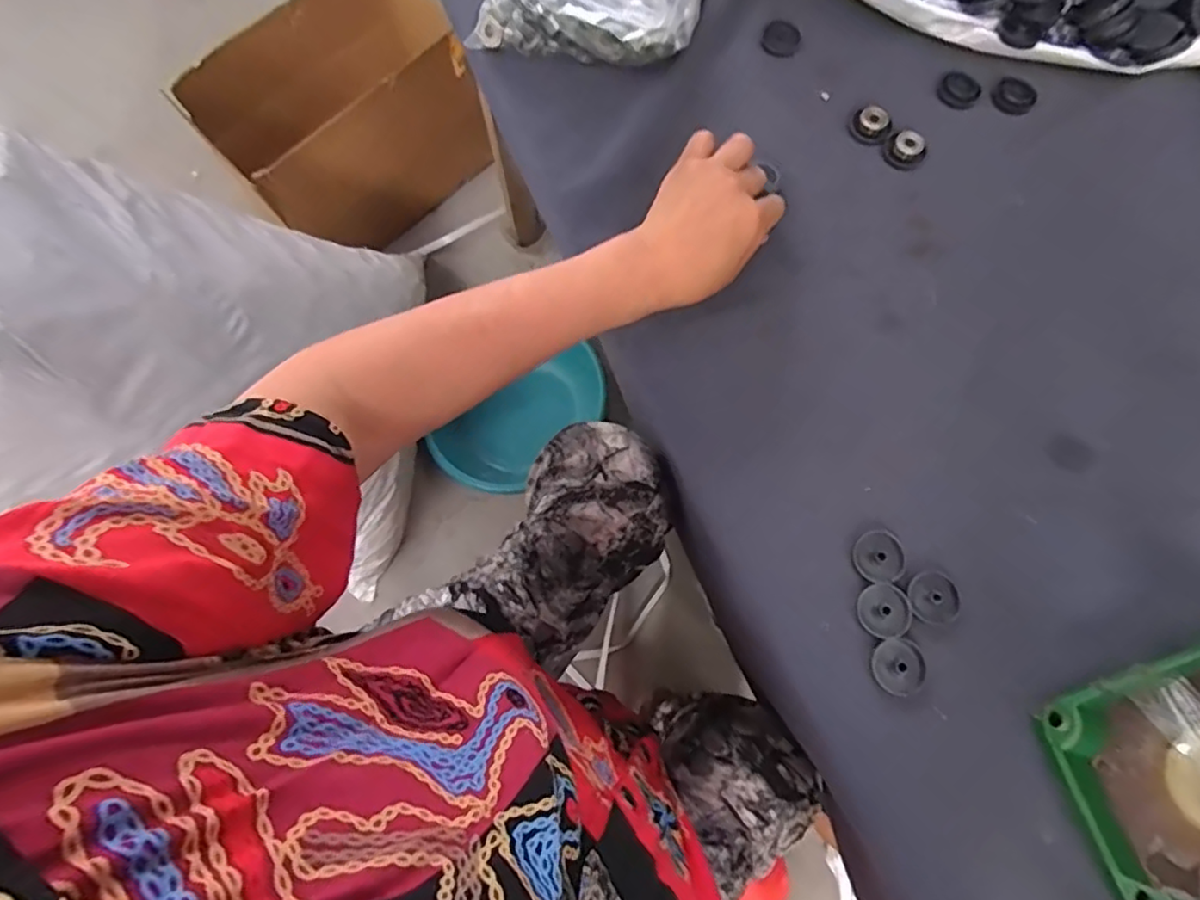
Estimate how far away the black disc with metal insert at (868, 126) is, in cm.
49.3
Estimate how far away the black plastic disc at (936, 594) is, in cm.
39.3
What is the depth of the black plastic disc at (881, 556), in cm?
40.3
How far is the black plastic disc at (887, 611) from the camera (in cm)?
39.3
